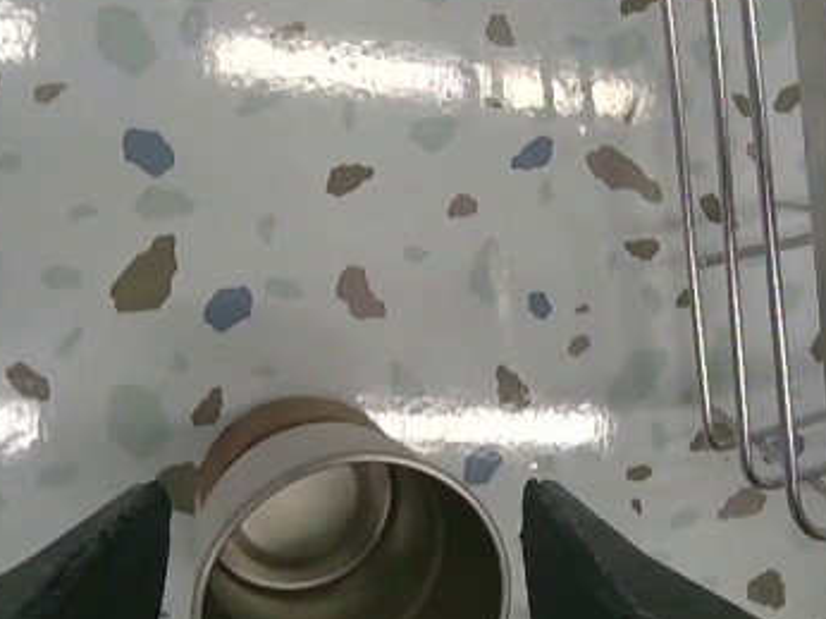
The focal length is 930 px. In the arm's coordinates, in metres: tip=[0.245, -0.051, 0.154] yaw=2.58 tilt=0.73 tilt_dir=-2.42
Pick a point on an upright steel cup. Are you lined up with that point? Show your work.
Upright steel cup: at (349, 610)
Going straight down, the gripper lands at: (247, 345)
Gap right in the picture ≈ 0.028 m
Gap up in the picture ≈ -0.080 m
Picture right, in the arm's axes = (cos(yaw), sin(yaw)) = (cos(2.58), sin(2.58)) = (-0.846, 0.533)
Picture up, in the arm's axes = (-sin(yaw), cos(yaw)) = (-0.533, -0.846)
Move = gap right * picture right + gap up * picture up = 0.028 * (-0.846, 0.533) + (-0.080) * (-0.533, -0.846) = (0.019, 0.083) m
New position = tip + move = (0.245, -0.051) + (0.019, 0.083) = (0.264, 0.032) m
Length of the move = sqrt(0.019^2 + 0.083^2) = 0.085 m
Lined up (within 0.02 m)? 0.085 >= 0.02, so no
